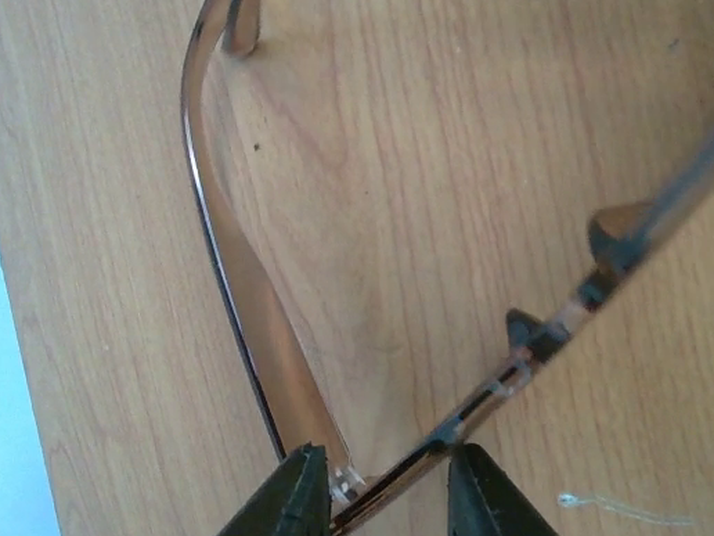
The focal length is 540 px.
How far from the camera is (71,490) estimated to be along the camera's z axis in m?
0.252

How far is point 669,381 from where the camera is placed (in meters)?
0.099

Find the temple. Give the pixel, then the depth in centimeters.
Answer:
(255, 310), 16.4 centimeters

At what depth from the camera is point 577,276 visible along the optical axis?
107 mm

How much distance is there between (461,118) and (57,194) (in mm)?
181

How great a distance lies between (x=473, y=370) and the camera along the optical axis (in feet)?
0.404

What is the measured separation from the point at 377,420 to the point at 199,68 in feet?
0.380

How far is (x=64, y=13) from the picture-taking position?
20.8 cm

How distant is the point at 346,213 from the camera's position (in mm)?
140

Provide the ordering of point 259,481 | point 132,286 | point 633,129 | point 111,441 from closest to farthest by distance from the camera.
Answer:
1. point 633,129
2. point 259,481
3. point 132,286
4. point 111,441

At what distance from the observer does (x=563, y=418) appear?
0.112 meters

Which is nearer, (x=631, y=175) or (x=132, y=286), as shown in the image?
(x=631, y=175)

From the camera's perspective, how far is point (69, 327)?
0.233 metres

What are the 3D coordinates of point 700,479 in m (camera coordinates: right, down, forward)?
(0.065, 0.040, 0.097)

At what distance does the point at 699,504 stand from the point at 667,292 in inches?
1.61

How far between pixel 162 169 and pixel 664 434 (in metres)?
0.163

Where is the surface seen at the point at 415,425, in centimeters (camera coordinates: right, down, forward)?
(1.5, 4.0, 13.4)

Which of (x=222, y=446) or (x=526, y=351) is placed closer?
(x=526, y=351)
